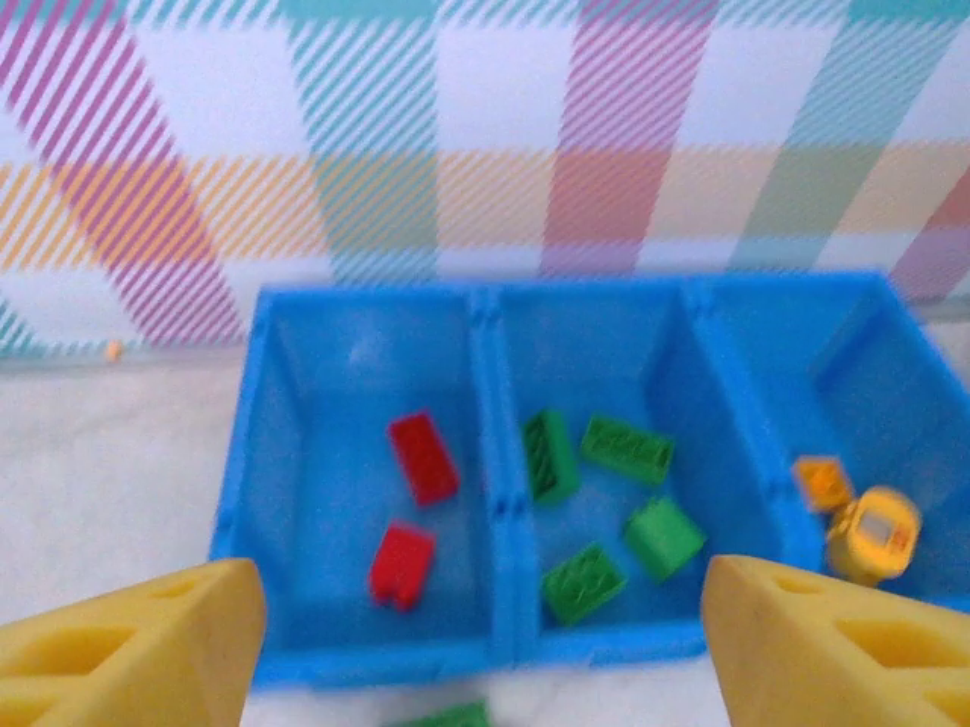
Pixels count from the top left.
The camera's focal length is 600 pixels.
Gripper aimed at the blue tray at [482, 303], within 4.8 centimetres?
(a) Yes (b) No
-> b
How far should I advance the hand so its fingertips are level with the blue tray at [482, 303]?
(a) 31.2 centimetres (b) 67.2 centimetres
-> a
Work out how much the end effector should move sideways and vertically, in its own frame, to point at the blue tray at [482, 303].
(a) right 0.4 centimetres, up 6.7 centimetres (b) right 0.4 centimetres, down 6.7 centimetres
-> b
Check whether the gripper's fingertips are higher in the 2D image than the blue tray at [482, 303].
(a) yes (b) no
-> b
